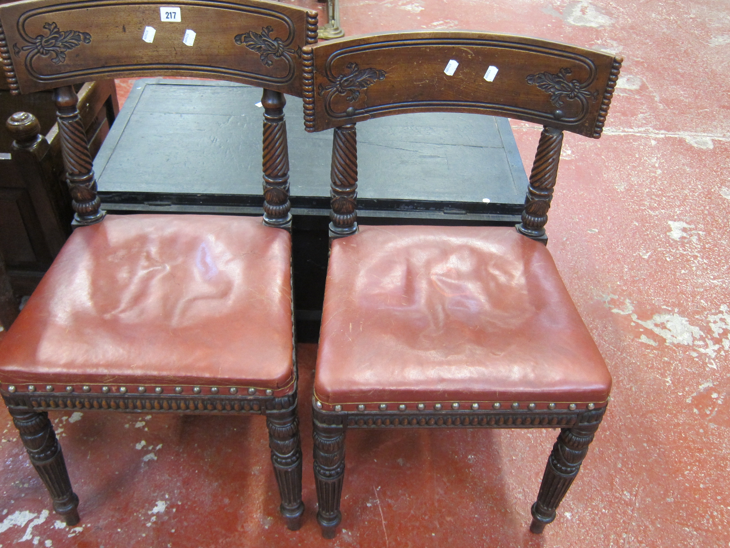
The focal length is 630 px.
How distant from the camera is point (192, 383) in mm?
1196

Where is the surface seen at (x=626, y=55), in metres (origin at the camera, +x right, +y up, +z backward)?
(1.56, 1.30, -3.74)

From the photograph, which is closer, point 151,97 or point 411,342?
point 411,342

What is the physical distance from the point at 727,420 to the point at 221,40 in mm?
1709

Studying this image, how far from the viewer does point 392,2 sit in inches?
162

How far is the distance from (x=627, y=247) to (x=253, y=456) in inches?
63.2

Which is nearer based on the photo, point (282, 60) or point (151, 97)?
point (282, 60)

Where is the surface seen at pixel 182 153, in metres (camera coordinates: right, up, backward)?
(-0.53, 0.35, -1.80)

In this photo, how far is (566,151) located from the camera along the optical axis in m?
2.89

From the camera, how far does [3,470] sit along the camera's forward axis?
1.58m

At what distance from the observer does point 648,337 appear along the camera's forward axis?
6.75ft

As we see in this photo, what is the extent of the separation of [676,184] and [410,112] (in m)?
1.83

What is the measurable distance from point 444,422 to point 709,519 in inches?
32.9

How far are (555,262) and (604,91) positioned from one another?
3.39 ft

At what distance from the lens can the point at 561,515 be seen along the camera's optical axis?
5.19 feet

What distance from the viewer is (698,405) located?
186 centimetres

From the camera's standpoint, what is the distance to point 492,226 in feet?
5.50

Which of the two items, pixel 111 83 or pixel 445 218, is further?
pixel 111 83

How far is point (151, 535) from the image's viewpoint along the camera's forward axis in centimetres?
148

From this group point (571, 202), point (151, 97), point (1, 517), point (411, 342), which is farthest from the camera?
point (571, 202)

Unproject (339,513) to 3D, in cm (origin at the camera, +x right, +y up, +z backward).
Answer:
(-6, -56, -146)

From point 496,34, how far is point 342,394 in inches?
31.7

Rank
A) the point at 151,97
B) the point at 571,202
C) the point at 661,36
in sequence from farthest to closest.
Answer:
the point at 661,36, the point at 571,202, the point at 151,97
